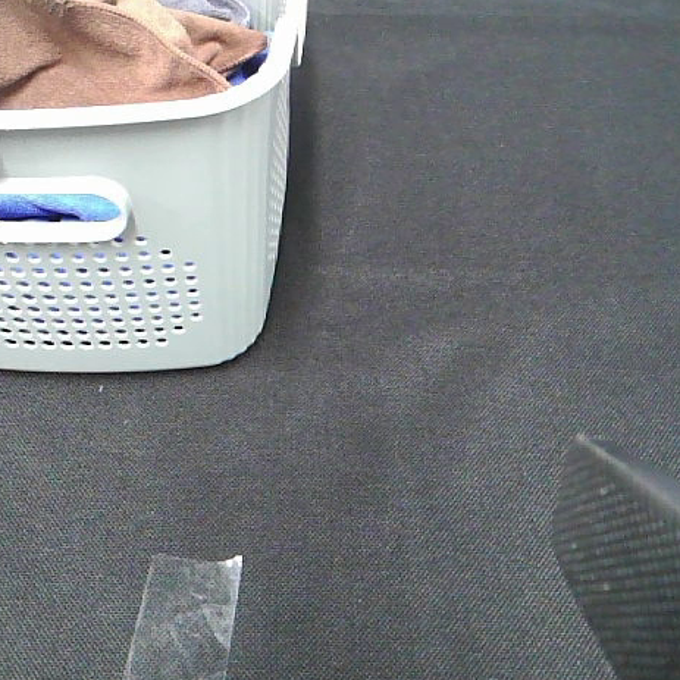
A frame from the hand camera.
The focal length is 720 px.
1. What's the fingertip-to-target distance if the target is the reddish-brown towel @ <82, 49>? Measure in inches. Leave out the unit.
16
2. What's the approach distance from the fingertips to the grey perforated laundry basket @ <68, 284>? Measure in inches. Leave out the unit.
9
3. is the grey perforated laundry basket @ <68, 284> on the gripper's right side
no
